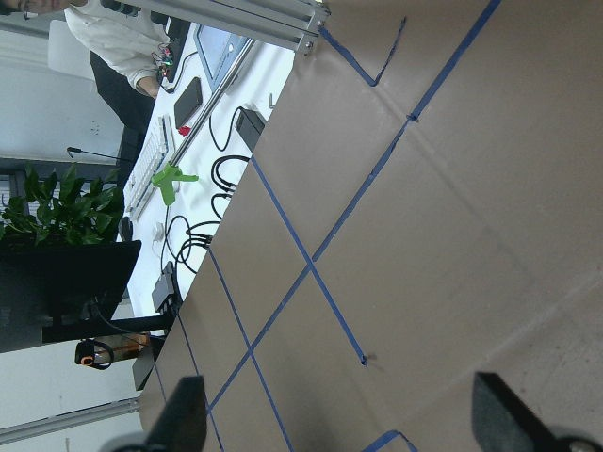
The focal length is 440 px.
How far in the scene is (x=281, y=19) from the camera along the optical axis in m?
0.553

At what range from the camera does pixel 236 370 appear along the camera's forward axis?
0.816 meters

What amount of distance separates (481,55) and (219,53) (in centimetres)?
67.2

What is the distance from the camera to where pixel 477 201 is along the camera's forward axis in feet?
1.378

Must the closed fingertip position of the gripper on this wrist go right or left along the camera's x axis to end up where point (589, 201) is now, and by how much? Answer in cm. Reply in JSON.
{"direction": "right", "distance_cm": 21.3}

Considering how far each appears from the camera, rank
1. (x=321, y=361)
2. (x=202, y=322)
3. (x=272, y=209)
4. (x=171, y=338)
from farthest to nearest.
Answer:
(x=171, y=338) → (x=202, y=322) → (x=272, y=209) → (x=321, y=361)

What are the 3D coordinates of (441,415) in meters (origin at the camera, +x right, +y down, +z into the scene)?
(0.144, 0.198, 0.457)

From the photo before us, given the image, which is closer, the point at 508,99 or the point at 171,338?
the point at 508,99

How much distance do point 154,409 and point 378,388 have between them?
87.8 cm

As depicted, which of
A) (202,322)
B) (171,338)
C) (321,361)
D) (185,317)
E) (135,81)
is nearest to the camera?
(321,361)

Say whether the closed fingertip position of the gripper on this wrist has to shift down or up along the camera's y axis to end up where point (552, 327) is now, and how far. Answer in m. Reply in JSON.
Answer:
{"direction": "down", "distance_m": 0.027}

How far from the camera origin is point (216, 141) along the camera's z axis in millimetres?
1018

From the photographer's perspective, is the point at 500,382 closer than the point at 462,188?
Yes

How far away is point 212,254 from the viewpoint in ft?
2.897

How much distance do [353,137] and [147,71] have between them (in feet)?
4.212

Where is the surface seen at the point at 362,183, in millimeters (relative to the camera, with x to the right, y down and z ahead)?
(73, -53, 542)

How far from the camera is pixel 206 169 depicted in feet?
3.498

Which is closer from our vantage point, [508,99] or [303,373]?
[508,99]

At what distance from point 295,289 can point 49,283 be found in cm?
66.7

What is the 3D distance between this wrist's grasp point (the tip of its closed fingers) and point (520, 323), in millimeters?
293

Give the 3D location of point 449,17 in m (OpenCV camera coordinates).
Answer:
(0.148, -0.211, 0.441)

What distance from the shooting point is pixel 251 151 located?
35.52 inches

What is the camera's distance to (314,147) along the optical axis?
61.7 centimetres

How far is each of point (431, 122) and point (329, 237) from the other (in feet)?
0.687

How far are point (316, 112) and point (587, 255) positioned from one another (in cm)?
38.3

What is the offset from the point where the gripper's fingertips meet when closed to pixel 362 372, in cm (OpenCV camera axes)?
(6.2, 12.5, 38.7)

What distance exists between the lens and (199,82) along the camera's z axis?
1087 mm
